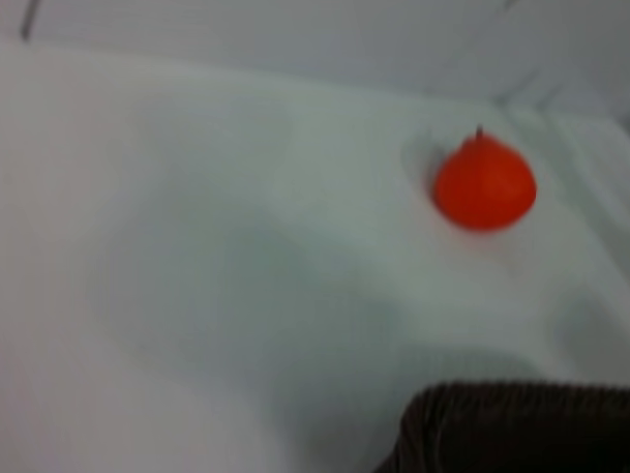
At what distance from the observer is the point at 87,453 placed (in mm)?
286

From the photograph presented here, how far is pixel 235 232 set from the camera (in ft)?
1.324

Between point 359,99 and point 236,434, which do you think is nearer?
point 236,434

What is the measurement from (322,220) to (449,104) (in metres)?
0.246

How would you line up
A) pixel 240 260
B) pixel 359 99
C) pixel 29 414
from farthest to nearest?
pixel 359 99 > pixel 240 260 > pixel 29 414

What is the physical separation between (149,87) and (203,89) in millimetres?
43

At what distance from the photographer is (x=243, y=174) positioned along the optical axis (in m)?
0.440

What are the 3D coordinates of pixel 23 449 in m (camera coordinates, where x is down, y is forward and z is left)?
(0.093, 0.275, 0.126)

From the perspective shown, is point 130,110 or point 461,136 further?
point 461,136

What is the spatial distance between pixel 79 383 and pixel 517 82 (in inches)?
19.73

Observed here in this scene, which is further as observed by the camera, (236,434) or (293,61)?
(293,61)

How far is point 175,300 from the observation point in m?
0.353

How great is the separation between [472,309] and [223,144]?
21.4 cm

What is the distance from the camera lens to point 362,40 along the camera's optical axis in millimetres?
512

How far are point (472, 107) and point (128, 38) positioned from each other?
348 millimetres

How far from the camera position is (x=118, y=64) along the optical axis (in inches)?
17.73

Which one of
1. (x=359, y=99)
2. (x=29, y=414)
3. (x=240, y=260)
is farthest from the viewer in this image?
(x=359, y=99)

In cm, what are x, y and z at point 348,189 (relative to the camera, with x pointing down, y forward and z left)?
(-3.6, 48.3, -2.5)

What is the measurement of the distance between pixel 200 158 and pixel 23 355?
0.591 feet

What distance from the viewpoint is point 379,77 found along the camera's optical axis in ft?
1.833

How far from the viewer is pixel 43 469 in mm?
274

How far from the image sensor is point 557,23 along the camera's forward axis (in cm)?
56.7

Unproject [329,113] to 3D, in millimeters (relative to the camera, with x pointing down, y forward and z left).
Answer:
(-104, 533, -12)
